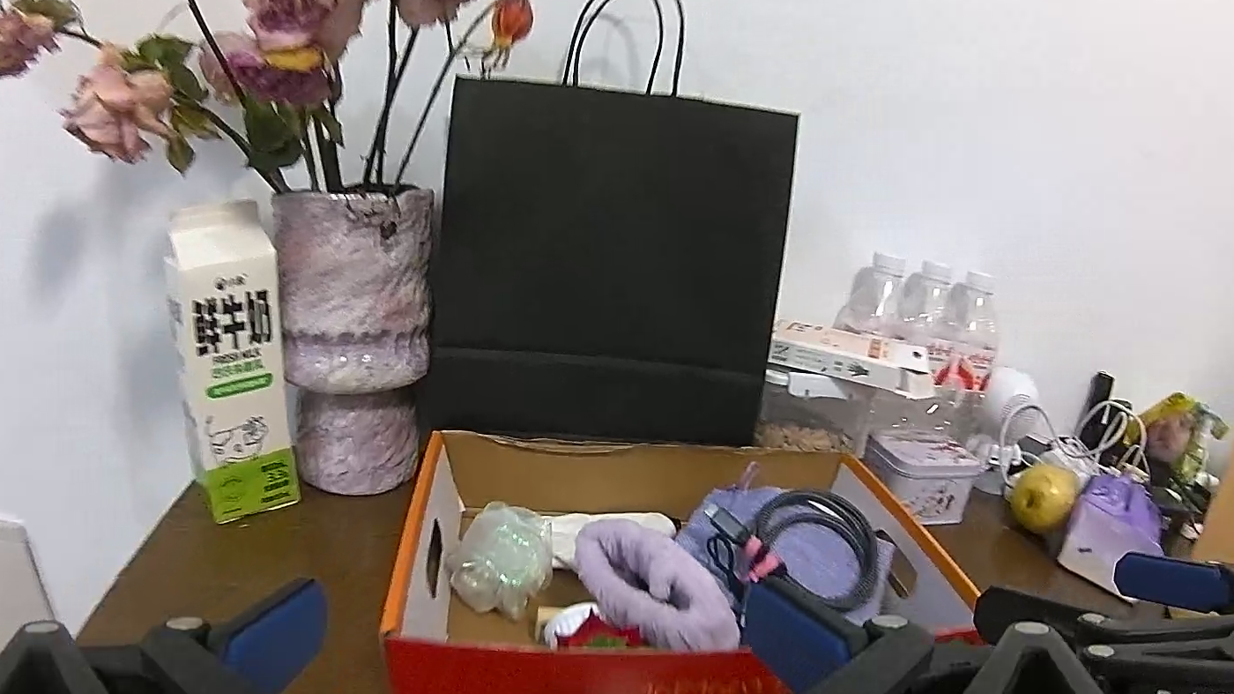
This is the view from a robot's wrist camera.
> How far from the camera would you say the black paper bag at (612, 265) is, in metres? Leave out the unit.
0.461
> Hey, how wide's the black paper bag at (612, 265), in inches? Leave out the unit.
9.9
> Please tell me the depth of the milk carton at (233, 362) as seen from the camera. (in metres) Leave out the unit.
0.427
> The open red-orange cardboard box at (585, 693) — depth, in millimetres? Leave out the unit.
283
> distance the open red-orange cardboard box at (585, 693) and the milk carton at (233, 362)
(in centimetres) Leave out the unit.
32.2
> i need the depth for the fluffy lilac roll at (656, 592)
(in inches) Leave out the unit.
12.8
